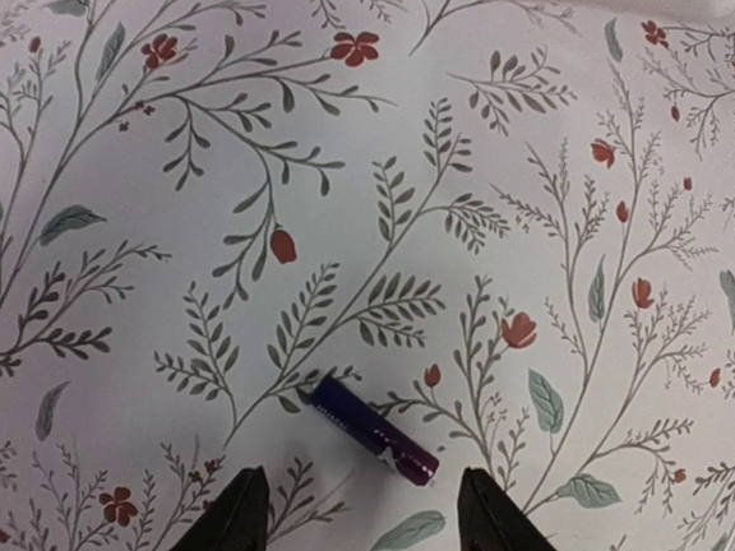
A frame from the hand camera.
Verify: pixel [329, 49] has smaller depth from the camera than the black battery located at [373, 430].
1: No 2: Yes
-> 1
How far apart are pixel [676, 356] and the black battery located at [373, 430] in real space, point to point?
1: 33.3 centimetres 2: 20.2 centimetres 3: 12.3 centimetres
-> 3
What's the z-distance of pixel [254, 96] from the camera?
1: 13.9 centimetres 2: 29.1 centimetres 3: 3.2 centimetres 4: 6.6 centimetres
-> 1
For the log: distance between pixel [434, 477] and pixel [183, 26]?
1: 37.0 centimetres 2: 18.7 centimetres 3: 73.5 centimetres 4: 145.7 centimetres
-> 2
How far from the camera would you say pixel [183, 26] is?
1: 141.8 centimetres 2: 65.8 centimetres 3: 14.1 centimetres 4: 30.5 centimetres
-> 3
